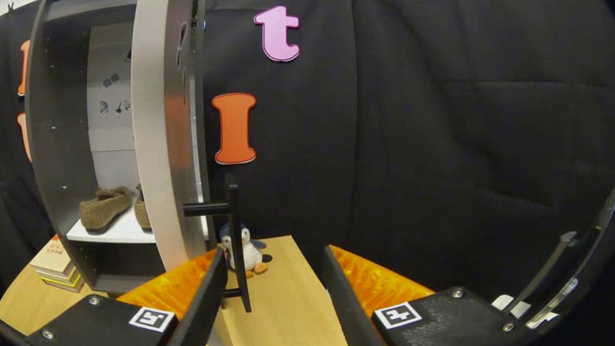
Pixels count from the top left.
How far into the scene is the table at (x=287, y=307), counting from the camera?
about 60.7 centimetres
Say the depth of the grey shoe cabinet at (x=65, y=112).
about 38.9 centimetres
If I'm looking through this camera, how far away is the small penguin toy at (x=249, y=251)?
about 76.5 centimetres
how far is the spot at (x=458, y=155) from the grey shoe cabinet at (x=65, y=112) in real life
about 114.9 centimetres
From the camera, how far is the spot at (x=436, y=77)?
about 76.4 centimetres
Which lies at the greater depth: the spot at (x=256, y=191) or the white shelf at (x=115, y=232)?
the spot at (x=256, y=191)
